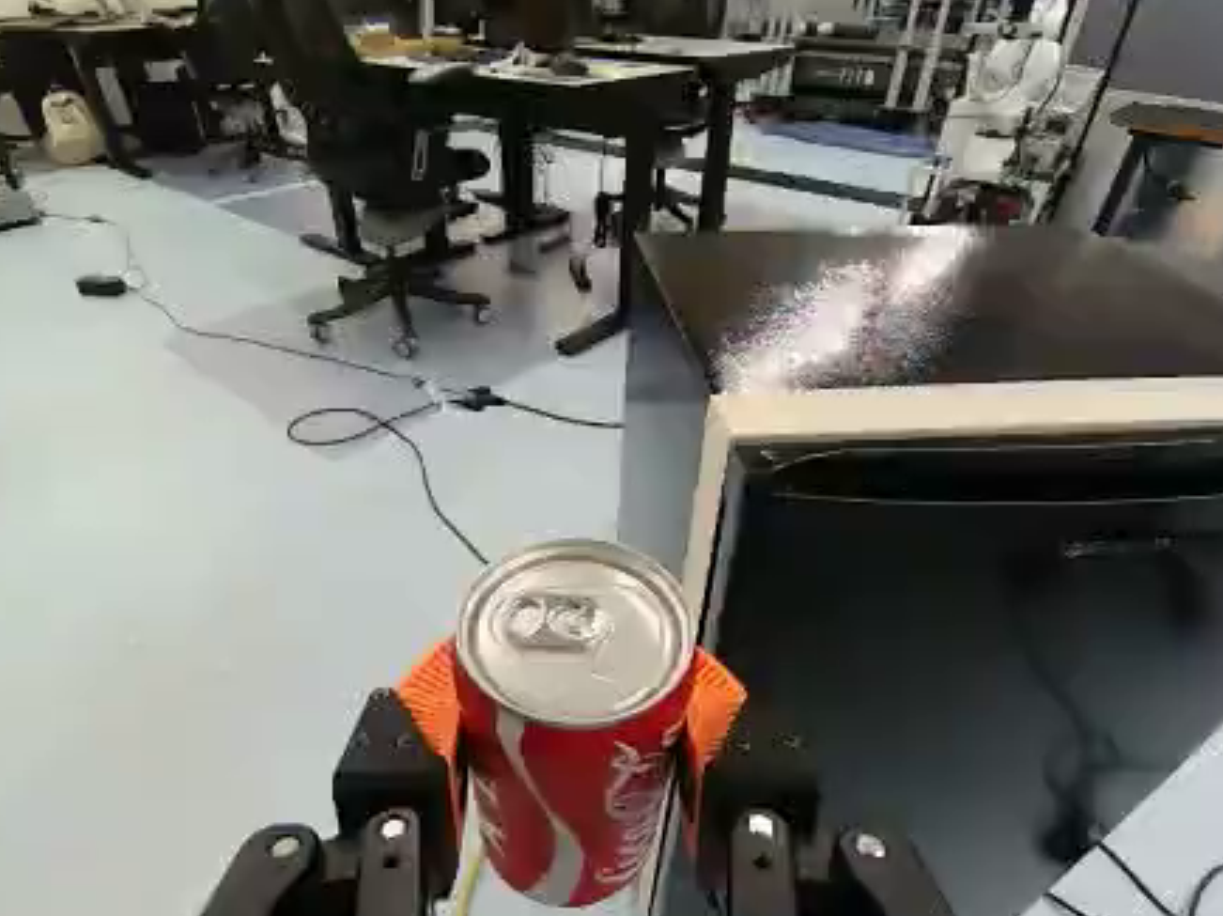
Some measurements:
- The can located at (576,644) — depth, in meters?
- The camera is 0.161 meters from the can located at (576,644).
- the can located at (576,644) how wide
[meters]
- The can located at (576,644): about 0.052 meters.
